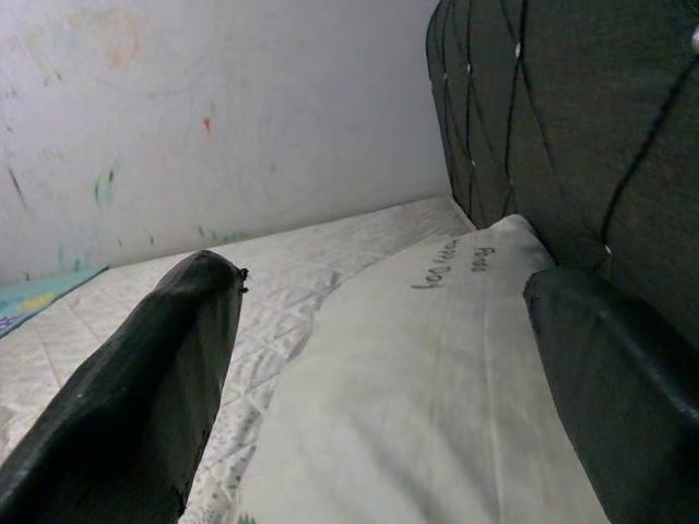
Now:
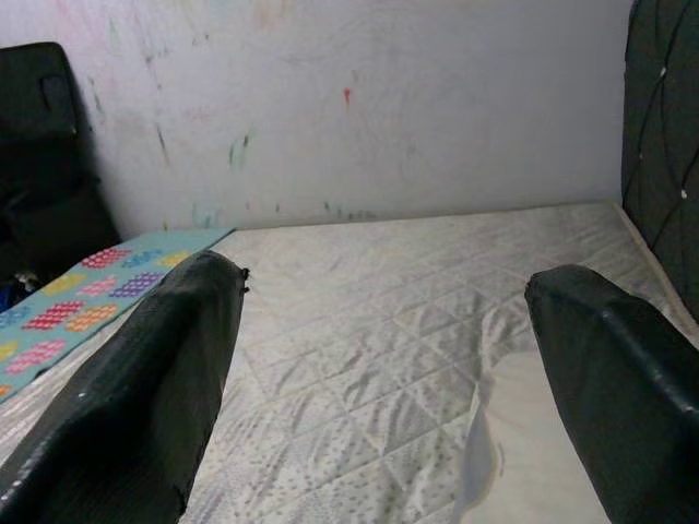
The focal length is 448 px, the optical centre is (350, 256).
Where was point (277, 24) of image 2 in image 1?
[132, 63]
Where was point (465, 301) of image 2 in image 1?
[324, 278]
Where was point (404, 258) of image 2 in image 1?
[273, 259]
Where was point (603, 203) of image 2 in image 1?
[439, 196]
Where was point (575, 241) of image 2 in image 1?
[414, 223]
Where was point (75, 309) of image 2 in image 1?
out of view
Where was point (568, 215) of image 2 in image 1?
[411, 208]
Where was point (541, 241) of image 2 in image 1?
[388, 228]
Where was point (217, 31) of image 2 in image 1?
[70, 71]
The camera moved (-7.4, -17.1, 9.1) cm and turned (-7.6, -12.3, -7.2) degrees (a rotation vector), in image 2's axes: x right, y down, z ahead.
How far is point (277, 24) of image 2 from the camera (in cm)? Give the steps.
Match in image 1: (132, 63)
Lens distortion: small
Corrected for the turn = (132, 63) rotated by (7.6, 12.3, 7.2) degrees = (259, -15)
Shift in y = -15 - 24 = -39 px
Pixels from centre = -15 - 256 = -271 px
Depth = (focal length * move down - pixels from centre * move ahead) / shift = (448 * (-17.1) - (-271) * 9.1) / (-39) = (-7660.8 - (-2466.1)) / (-39) = -5194.7 / (-39) = 133.2 cm
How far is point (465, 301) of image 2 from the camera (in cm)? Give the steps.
Match in image 1: (324, 278)
Lens distortion: small
Corrected for the turn = (324, 278) rotated by (7.6, 12.3, 7.2) degrees = (422, 221)
Shift in y = 221 - 301 = -80 px
Pixels from centre = 221 - 256 = -35 px
Depth = (focal length * move down - pixels from centre * move ahead) / shift = (448 * (-17.1) - (-35) * 9.1) / (-80) = (-7660.8 - (-318.5)) / (-80) = -7342.3 / (-80) = 91.8 cm
